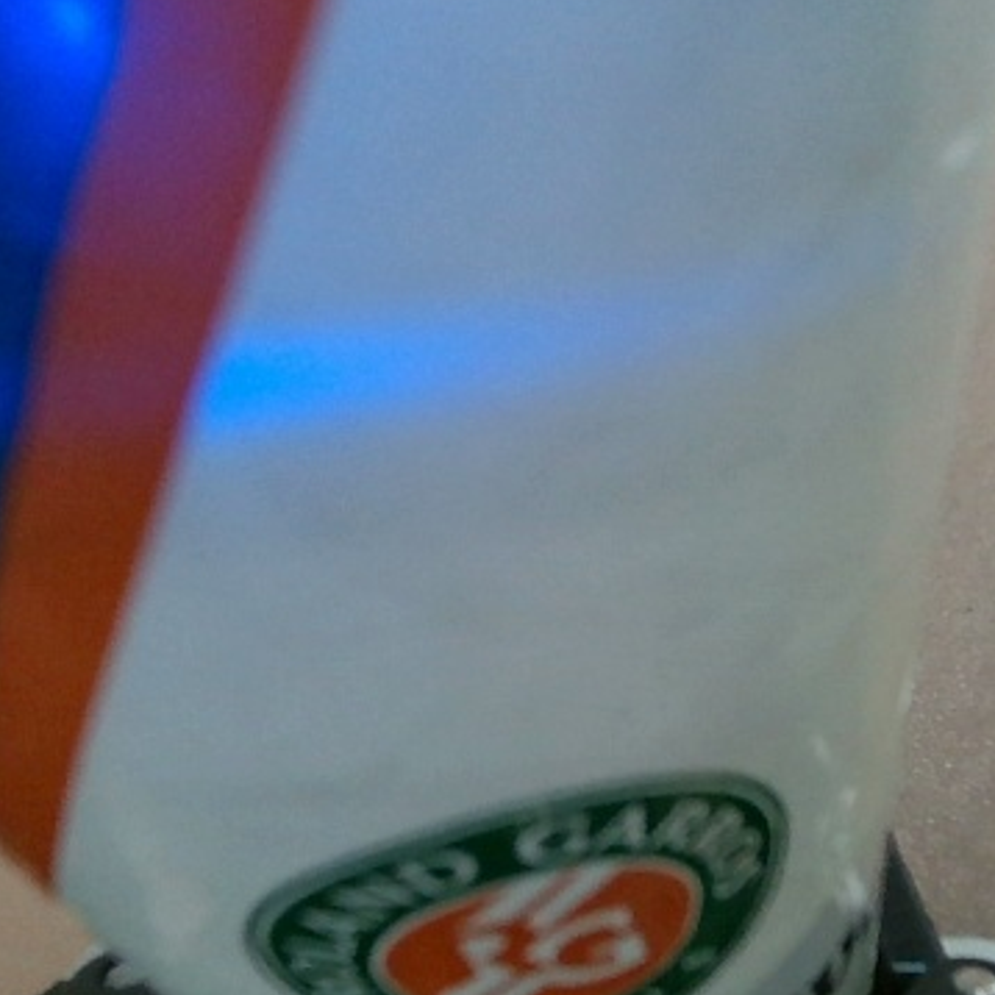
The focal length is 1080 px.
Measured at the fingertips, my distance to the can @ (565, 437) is one hundred twenty-nine millimetres.
